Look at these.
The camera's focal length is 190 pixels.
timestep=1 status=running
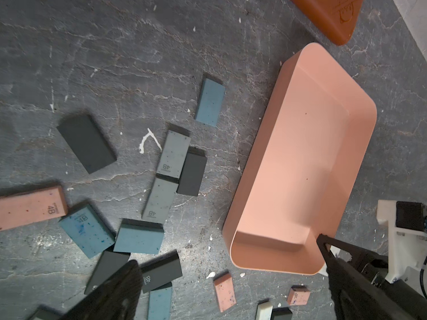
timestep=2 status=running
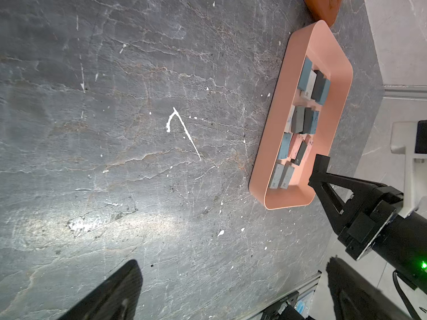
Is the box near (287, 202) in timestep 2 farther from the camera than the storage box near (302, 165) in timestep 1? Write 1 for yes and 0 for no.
1

